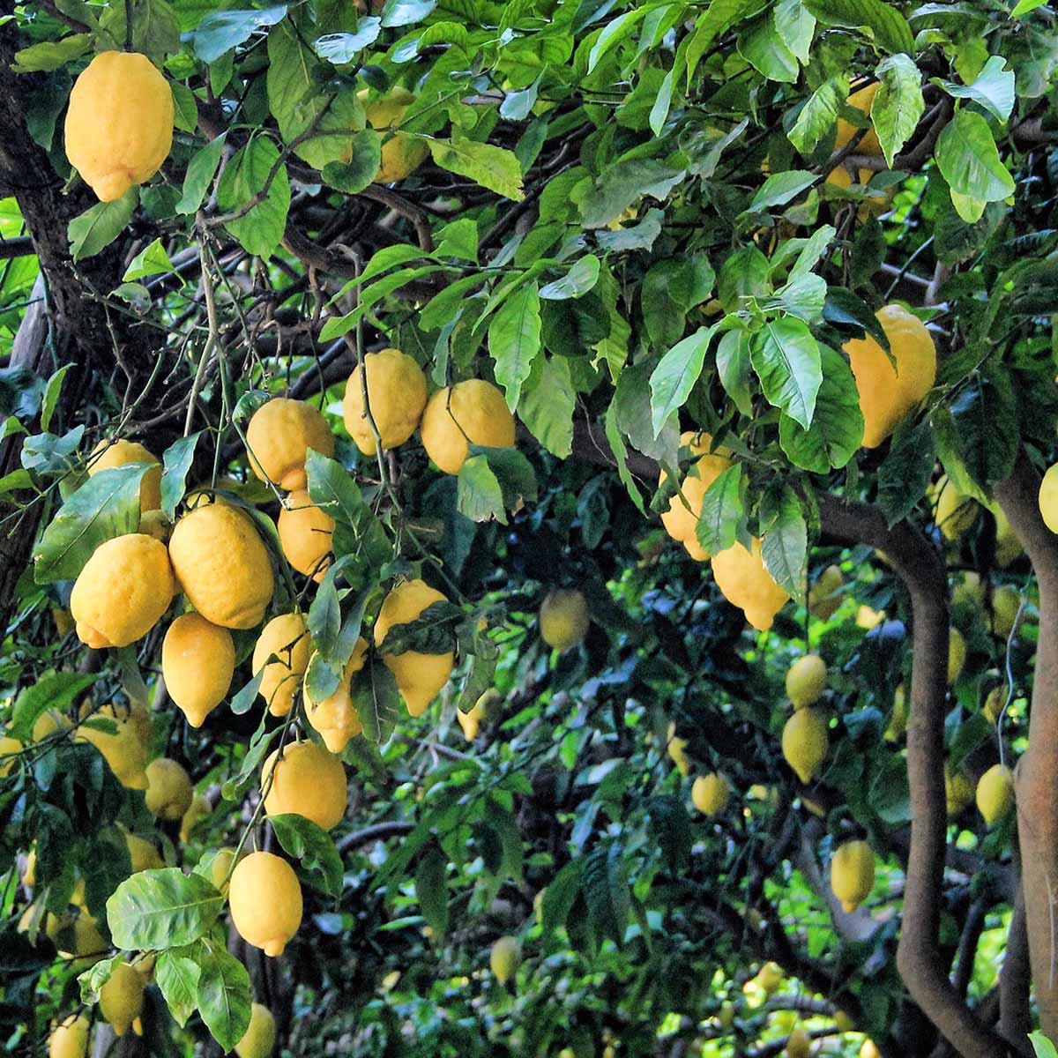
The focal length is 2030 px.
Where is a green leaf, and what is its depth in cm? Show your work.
Pixel: (515, 339)
Edge pixels: (507, 406), (527, 282)
Size in the image = sqrt((527 - 507)**2 + (406 - 282)**2) = 126 px
Physical size ~ 8.6 cm
Distance from the camera = focal length * physical size / size in the image = 2030 * 8.6 / 126 = 138.6 cm
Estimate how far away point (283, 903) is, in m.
1.492
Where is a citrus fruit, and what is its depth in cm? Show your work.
Pixel: (122, 591)
Edge pixels: (86, 644), (155, 540)
Size in the image = sqrt((155 - 86)**2 + (644 - 540)**2) = 125 px
Physical size ~ 8.9 cm
Distance from the camera = focal length * physical size / size in the image = 2030 * 8.9 / 125 = 144.5 cm
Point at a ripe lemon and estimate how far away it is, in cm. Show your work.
Pixel: (118, 122)
Edge pixels: (109, 201), (127, 52)
Size in the image = sqrt((127 - 109)**2 + (201 - 52)**2) = 150 px
Physical size ~ 10.9 cm
Distance from the camera = focal length * physical size / size in the image = 2030 * 10.9 / 150 = 147.5 cm
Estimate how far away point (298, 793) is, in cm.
155.6
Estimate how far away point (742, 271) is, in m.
1.411
